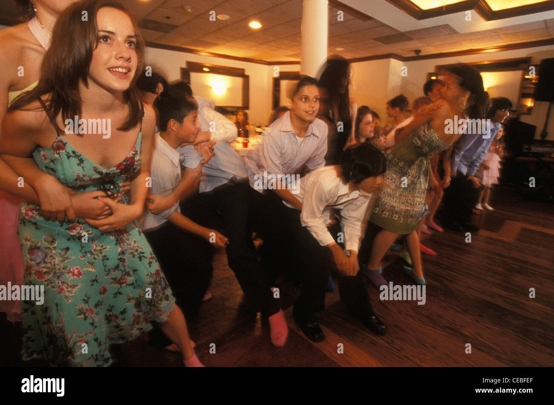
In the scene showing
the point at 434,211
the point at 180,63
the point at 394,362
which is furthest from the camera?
the point at 180,63

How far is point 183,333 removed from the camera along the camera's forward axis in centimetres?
131

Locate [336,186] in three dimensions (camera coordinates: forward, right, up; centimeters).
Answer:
(167, 34, 9)

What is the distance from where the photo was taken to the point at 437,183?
2.73 m

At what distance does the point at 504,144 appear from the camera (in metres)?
6.43

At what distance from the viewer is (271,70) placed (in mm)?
9758

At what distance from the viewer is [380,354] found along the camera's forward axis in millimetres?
1635

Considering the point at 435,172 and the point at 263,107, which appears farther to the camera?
the point at 263,107

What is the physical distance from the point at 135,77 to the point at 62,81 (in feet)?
0.79

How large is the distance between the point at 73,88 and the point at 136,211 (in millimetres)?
451

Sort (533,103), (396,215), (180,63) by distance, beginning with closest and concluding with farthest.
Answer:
1. (396,215)
2. (533,103)
3. (180,63)

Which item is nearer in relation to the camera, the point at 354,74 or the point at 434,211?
the point at 434,211

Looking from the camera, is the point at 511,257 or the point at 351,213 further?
the point at 511,257

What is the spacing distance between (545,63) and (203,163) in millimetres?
7769

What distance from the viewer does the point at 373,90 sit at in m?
8.12

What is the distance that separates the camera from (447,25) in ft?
17.4

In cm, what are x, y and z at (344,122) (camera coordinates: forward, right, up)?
(241, 56, 66)

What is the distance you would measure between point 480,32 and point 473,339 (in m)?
6.24

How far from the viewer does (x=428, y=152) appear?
200 cm

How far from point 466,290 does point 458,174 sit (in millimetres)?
1699

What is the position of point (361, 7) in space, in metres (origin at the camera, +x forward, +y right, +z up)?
(4.55, 1.32, 3.06)

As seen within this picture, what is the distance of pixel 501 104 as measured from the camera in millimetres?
3455

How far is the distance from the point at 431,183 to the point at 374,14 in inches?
144
